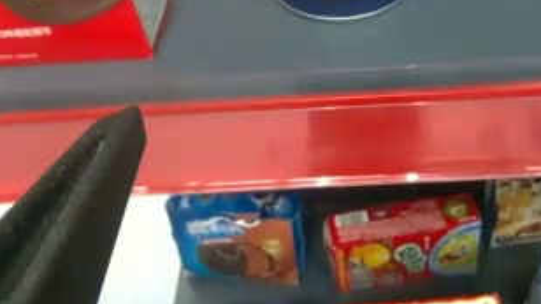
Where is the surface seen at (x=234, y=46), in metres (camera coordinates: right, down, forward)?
(-0.015, -0.048, 0.263)

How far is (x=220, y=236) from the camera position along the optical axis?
58.6 centimetres

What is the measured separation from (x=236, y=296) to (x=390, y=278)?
0.164m

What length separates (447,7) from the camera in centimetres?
25.9

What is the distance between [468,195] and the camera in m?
0.538

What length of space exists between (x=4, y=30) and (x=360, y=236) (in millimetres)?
366

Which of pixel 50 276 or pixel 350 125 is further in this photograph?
pixel 350 125

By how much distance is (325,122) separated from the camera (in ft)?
0.790

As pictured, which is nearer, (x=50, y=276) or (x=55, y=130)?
(x=50, y=276)

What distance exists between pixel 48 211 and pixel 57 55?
18.7cm

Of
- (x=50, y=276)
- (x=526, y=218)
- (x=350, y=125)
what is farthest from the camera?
(x=526, y=218)

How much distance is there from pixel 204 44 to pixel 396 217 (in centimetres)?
32.9

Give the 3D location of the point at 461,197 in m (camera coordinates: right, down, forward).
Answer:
(0.184, 0.044, 0.538)

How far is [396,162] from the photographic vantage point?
24.5cm

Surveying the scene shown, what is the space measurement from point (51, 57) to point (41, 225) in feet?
0.626

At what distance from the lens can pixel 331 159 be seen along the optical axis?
0.814 ft

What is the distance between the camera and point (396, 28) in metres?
0.255

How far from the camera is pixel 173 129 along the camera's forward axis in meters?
0.251

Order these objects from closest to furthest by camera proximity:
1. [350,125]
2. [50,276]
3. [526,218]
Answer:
[50,276] < [350,125] < [526,218]

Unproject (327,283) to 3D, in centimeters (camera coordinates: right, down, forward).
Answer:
(6.2, 13.9, 60.4)

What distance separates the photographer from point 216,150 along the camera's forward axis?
25.3 centimetres
